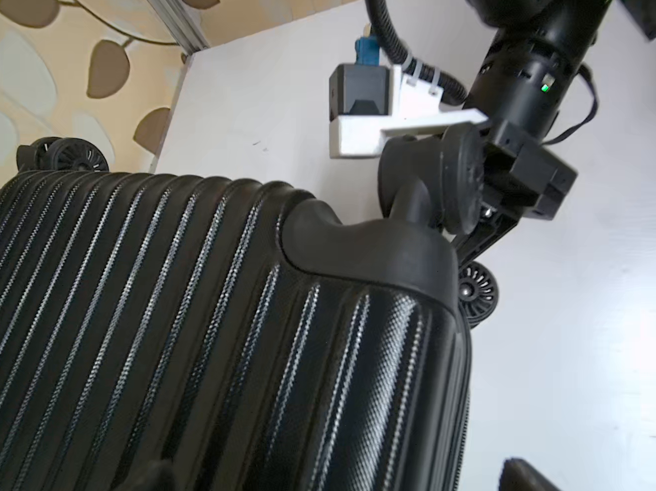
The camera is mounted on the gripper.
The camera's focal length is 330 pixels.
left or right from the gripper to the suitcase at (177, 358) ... left
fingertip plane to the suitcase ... 55 mm
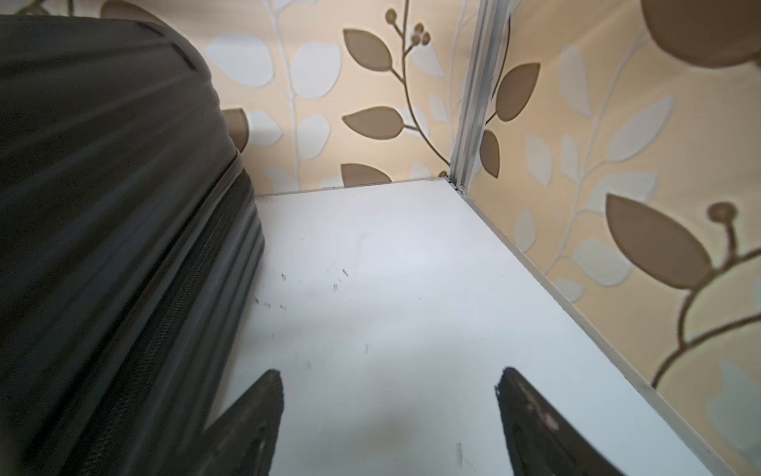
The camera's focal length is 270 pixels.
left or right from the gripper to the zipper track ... left
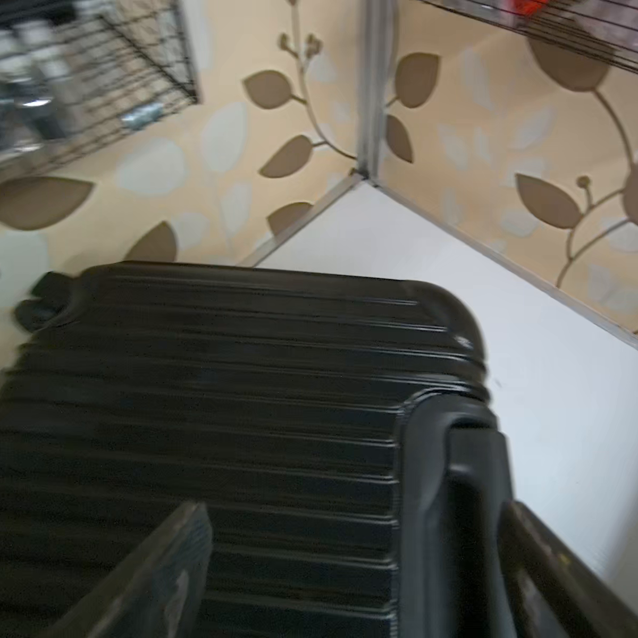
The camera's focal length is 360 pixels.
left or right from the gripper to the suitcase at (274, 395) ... left
